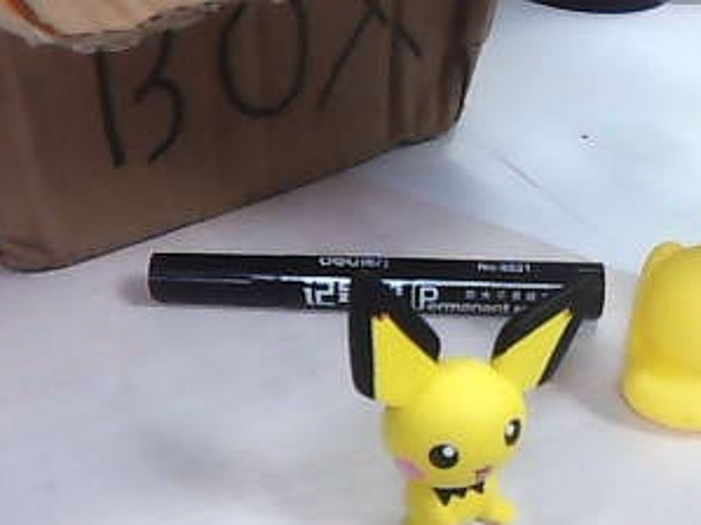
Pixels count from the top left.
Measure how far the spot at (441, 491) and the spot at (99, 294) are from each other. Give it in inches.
5.7 inches
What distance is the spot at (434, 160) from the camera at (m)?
0.413 meters
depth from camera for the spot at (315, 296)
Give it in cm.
32.9 centimeters
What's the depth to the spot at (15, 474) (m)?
0.279 meters
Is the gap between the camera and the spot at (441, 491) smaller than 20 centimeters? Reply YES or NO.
NO
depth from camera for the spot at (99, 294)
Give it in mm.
342 millimeters
